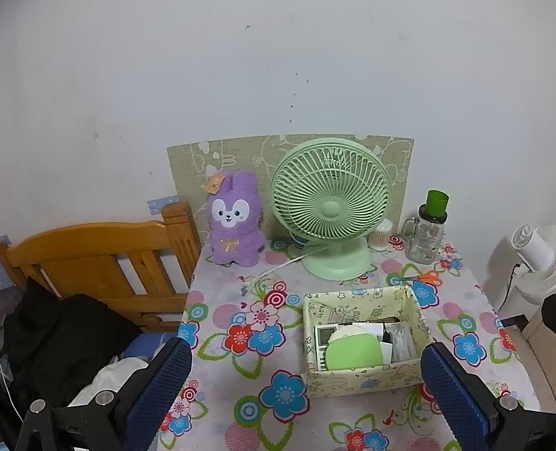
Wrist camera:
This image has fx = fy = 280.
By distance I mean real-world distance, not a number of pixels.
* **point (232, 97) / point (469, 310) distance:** 0.719m.
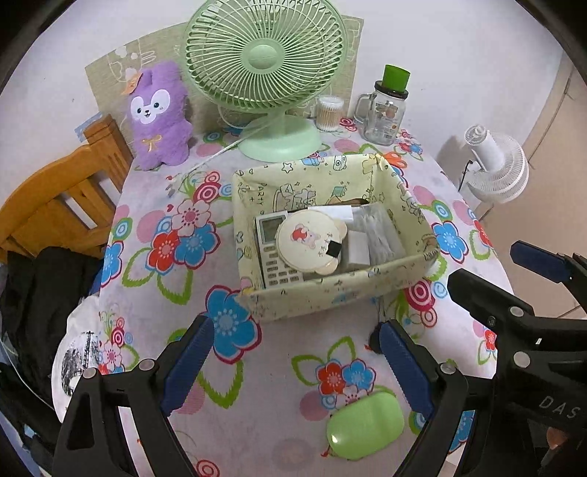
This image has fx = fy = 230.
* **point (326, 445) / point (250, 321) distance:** 0.180m.
